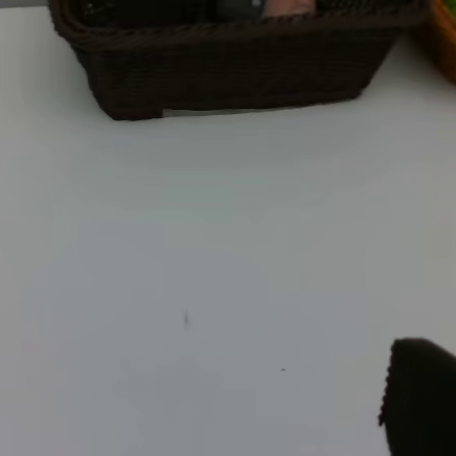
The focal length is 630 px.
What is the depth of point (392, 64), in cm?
59.9
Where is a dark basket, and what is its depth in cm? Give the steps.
Pixel: (320, 58)
Endpoints: (62, 36), (399, 36)
Span in pixels = 399 − 62 = 337 px
Actual span ≈ 25.6 cm
Distance = focal length × actual span / span in pixels = 630 × 25.6 / 337 = 47.9 cm
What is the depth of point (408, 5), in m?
0.487
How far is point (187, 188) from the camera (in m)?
0.490
